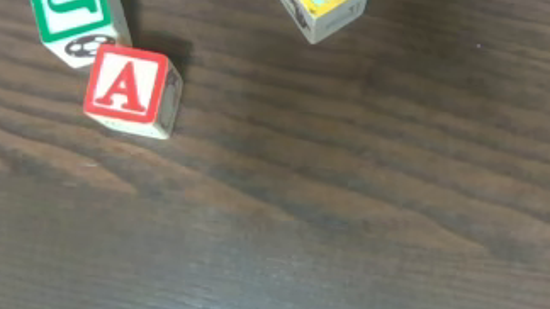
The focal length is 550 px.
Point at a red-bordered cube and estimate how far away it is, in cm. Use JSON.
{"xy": [133, 92], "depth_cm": 22.2}
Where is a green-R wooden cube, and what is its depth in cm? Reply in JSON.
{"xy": [77, 4], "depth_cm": 22.6}
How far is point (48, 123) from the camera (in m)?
0.25
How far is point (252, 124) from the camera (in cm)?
25.3
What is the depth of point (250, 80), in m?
0.25
